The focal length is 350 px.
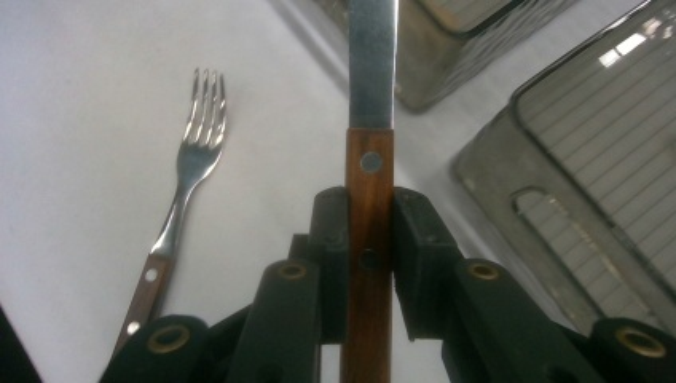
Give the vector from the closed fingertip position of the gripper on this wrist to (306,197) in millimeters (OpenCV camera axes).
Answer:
(-26, -3, 86)

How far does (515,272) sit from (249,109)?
0.590 feet

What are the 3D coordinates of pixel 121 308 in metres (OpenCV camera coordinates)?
(-0.115, 0.062, 0.183)

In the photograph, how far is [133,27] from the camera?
219 mm

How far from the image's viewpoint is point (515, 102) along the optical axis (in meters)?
0.132

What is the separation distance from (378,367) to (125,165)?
185mm

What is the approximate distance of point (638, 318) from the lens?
0.452ft

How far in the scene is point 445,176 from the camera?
0.203m

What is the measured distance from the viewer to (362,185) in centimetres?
8.3

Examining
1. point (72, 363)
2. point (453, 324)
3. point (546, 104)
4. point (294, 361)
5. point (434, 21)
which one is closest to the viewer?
point (294, 361)

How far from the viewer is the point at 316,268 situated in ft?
0.219

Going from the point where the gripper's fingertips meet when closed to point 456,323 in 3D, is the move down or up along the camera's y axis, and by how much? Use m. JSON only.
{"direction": "down", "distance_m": 0.019}

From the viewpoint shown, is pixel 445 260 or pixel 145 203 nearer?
pixel 445 260

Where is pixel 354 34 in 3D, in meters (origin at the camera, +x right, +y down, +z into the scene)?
(0.004, -0.038, 0.083)

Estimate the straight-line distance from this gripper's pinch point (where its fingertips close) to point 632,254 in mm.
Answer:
96

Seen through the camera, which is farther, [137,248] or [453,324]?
[137,248]

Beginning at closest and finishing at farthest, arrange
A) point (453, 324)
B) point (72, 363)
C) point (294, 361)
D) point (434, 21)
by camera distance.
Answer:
point (294, 361) → point (453, 324) → point (434, 21) → point (72, 363)

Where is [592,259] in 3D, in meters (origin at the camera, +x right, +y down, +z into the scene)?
(0.104, 0.028, 0.140)

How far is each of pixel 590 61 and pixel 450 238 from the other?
8.78 inches

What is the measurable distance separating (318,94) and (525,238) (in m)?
0.140

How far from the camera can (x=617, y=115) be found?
0.213 meters

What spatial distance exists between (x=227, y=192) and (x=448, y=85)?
0.448 feet

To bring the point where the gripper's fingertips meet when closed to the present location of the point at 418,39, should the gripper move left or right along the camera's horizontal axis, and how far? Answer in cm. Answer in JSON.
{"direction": "right", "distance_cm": 2.7}

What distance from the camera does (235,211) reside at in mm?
196

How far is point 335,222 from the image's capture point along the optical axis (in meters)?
0.077

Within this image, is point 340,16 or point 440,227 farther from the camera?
point 340,16

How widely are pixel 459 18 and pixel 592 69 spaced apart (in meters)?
0.090
